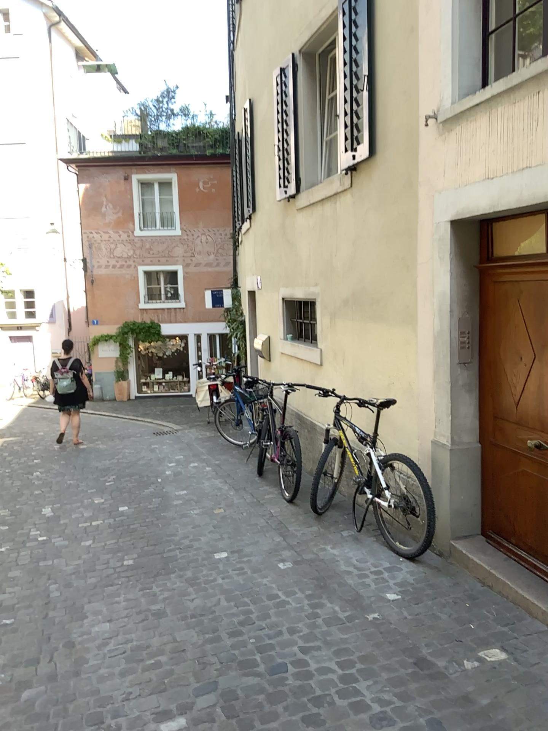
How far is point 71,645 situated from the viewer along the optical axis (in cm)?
313

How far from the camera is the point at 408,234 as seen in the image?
161 inches

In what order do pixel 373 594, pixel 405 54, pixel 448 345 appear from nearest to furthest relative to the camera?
pixel 373 594
pixel 448 345
pixel 405 54

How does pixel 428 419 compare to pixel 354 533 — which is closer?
pixel 428 419

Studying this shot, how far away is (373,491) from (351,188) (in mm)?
2423

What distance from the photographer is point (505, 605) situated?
3.15m

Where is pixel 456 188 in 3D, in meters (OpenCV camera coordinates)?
(1.02, -0.98, 3.42)

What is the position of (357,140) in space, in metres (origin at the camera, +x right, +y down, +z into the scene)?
(0.63, -1.72, 4.69)

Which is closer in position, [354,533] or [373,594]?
[373,594]

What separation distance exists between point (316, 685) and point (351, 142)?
3839mm

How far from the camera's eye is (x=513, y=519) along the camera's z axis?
11.4 feet

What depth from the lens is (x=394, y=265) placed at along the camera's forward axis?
430 centimetres

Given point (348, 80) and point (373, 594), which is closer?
point (373, 594)

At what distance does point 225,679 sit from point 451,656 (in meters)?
1.02

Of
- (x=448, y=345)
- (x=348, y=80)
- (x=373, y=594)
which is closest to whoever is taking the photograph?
(x=373, y=594)

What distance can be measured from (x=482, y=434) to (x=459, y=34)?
2366mm

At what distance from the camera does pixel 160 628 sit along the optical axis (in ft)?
10.6

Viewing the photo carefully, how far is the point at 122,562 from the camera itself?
419cm

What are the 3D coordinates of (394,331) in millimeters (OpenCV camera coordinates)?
(851, -230, 4363)

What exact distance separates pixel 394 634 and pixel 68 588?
2.06m

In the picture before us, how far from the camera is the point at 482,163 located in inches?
126

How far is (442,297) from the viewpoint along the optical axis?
12.0 ft

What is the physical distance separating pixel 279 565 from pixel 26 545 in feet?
6.66
